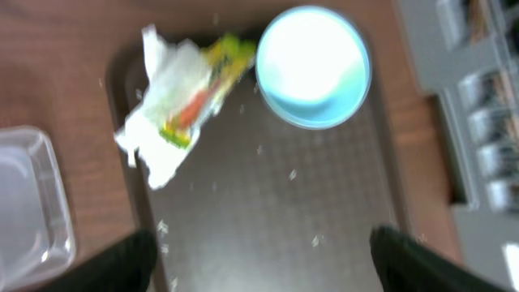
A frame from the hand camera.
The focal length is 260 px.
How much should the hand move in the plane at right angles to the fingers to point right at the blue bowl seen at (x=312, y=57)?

2.3 inches right, 1.2 inches up

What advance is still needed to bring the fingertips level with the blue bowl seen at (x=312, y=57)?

9.7 inches

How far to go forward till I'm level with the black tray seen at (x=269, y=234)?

5.9 inches

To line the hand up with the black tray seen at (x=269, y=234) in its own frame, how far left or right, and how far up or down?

0.4 inches right, 5.7 inches down

